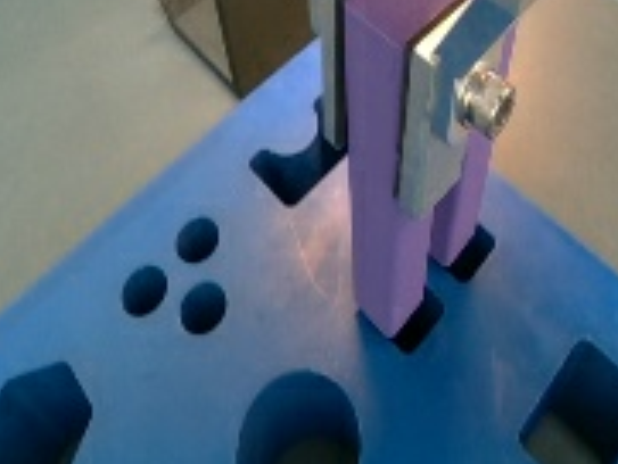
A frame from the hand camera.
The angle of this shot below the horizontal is 51 deg.
